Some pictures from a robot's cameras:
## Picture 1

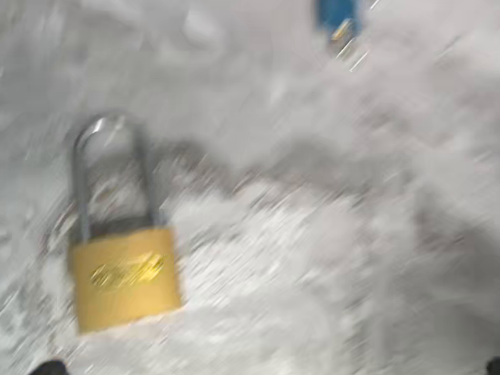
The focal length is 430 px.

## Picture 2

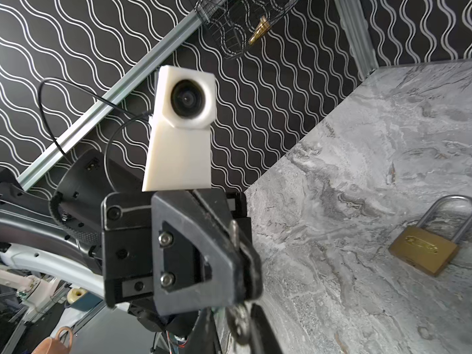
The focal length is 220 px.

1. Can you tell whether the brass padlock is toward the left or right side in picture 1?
Left.
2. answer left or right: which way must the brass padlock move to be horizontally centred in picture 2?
Left.
